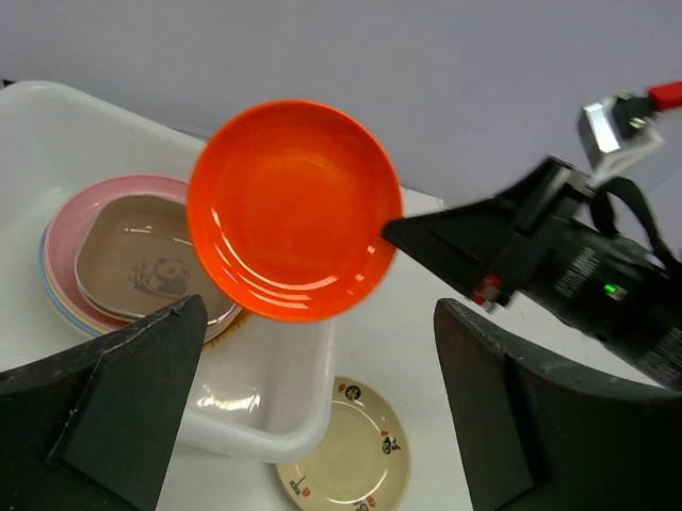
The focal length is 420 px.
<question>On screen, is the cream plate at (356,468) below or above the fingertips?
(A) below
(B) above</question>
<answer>A</answer>
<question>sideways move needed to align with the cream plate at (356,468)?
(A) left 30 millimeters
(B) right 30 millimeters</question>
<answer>B</answer>
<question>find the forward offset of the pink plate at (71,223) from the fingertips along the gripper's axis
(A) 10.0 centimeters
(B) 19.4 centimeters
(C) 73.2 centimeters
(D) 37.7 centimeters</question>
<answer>B</answer>
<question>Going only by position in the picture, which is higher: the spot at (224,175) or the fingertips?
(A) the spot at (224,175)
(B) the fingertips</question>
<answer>A</answer>
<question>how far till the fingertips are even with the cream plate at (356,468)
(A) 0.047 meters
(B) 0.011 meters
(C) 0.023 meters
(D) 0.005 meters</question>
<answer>C</answer>
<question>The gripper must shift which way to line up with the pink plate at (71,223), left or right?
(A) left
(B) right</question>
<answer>A</answer>
